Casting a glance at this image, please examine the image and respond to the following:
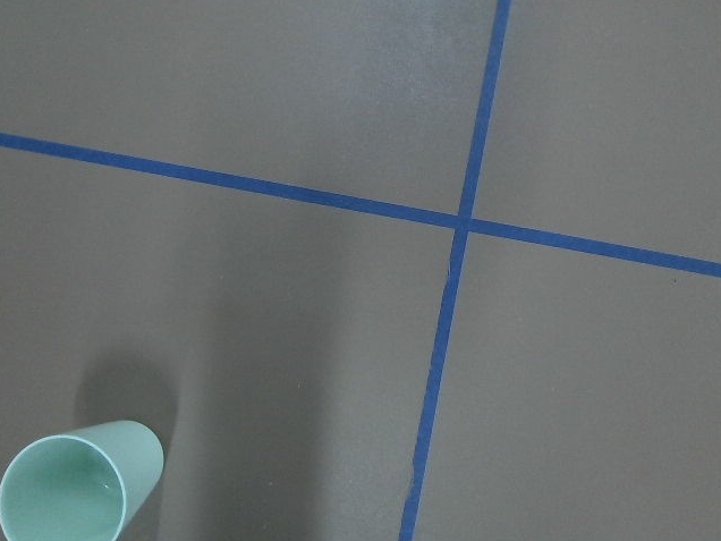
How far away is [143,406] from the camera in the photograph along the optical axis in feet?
1.276

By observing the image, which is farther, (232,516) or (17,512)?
(232,516)

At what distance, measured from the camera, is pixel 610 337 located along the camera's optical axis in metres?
0.388

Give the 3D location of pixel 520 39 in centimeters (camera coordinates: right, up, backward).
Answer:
(12.2, 17.6, -39.6)

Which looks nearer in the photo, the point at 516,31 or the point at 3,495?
the point at 3,495

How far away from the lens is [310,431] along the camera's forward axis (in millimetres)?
388

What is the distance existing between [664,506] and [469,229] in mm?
249

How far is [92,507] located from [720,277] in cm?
48.1

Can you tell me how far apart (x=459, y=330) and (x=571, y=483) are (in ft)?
0.456

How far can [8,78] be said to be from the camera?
0.399m

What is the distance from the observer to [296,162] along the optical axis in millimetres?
395

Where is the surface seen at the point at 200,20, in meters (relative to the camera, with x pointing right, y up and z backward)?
(-0.123, 0.191, -0.399)

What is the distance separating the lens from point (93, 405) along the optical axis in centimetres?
38.9

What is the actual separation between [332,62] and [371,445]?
0.947ft

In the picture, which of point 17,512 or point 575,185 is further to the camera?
point 575,185

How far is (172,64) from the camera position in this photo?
1.306 feet

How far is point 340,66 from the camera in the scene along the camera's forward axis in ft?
1.302

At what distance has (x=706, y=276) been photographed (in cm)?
38.8

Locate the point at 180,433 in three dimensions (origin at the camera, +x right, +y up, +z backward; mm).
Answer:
(-133, -121, -388)

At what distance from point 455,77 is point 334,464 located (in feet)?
0.995

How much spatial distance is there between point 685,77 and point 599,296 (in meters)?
0.179
